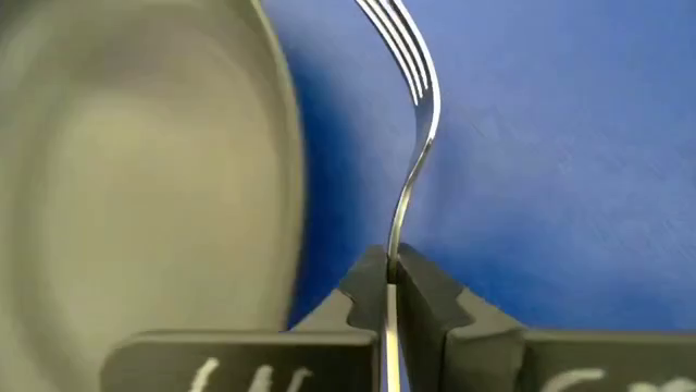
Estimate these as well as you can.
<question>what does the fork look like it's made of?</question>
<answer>it looks like it's made of shiny metal.</answer>
<question>what is distance of the surface at (x=435, y=145) to the camera
I need it in cm.</question>
<answer>13.2</answer>
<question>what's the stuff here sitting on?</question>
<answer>a plain blue surface</answer>
<question>hey which is further back, the surface at (x=351, y=68) or the fork at (x=435, y=107)</question>
<answer>surface at (x=351, y=68)</answer>
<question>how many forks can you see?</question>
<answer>just one</answer>
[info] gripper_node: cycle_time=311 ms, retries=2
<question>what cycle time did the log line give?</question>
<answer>the log gave a cycle time of 311 ms.</answer>
